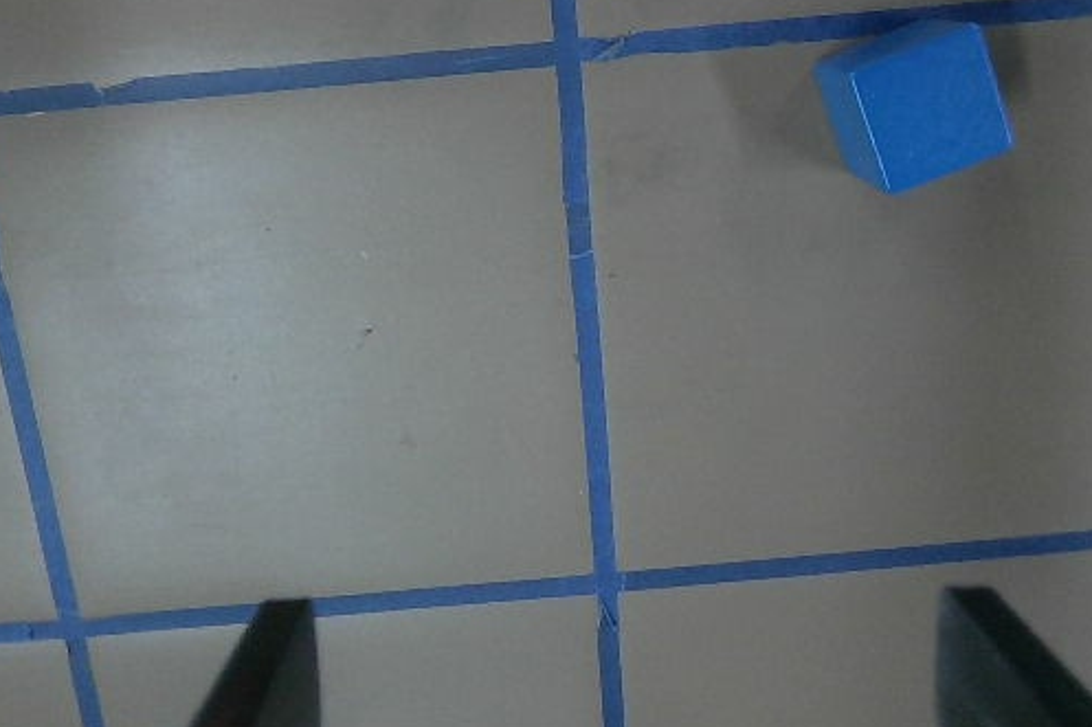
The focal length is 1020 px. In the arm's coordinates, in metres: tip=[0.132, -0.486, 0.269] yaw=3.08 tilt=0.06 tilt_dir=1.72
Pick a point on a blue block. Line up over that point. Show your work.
Blue block: at (915, 104)
Spot straight below the gripper: (565, 272)
Offset right in the image ≈ 0.126 m
Offset up in the image ≈ 0.070 m
Image right, in the arm's axes = (cos(yaw), sin(yaw)) = (cos(3.08), sin(3.08)) = (-0.998, 0.062)
Image up, in the arm's axes = (-sin(yaw), cos(yaw)) = (-0.062, -0.998)
Move = offset right × image right + offset up × image up = 0.126 × (-0.998, 0.062) + 0.070 × (-0.062, -0.998) = (-0.130, -0.062) m
Goal = tip + move = (0.132, -0.486) + (-0.130, -0.062) = (0.002, -0.548) m
Length of the move = √((-0.130)² + (-0.062)²) = 0.144 m
Lined up to begin with (within 0.02 m)? 0.144 ≥ 0.02, so no
